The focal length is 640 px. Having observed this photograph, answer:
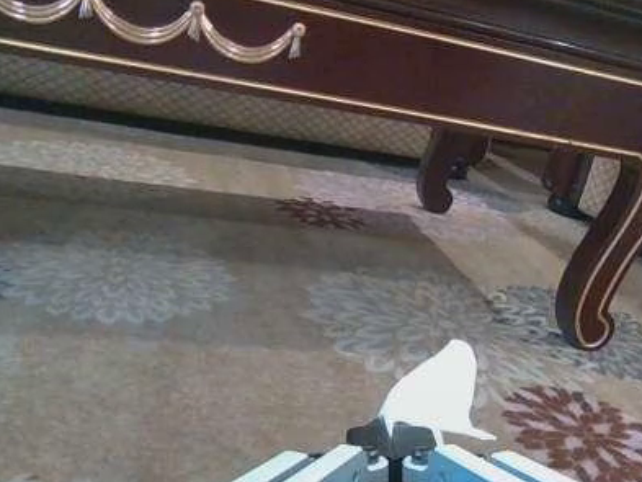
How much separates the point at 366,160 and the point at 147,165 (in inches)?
29.94

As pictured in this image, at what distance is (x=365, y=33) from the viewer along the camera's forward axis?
0.746 meters

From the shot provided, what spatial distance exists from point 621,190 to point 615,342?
27.3 centimetres

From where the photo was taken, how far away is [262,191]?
150.5cm

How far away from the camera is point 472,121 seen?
815 mm

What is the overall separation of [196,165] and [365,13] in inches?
37.47

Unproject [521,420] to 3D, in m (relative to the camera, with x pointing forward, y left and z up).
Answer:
(0.754, -0.245, -0.219)

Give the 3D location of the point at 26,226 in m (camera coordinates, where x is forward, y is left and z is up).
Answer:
(1.051, 0.470, 0.022)

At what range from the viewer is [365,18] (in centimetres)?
74.0

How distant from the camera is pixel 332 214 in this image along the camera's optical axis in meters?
1.433

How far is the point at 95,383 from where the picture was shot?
680 millimetres

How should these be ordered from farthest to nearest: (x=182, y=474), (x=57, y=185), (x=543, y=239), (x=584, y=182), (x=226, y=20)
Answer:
(x=584, y=182) → (x=543, y=239) → (x=57, y=185) → (x=226, y=20) → (x=182, y=474)

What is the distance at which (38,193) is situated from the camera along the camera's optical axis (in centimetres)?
120.6

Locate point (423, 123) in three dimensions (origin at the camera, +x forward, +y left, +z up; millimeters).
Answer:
(806, -129, 146)

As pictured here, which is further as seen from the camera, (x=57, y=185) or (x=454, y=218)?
(x=454, y=218)

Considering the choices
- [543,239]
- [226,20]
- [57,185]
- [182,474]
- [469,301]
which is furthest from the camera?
[543,239]

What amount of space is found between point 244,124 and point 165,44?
3.950 feet

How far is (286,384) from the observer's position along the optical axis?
0.741m

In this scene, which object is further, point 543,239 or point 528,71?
point 543,239

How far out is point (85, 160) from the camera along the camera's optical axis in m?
1.465

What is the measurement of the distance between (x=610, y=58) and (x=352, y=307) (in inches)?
19.41

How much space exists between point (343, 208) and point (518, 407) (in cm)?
79.2

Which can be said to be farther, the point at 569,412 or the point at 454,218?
the point at 454,218
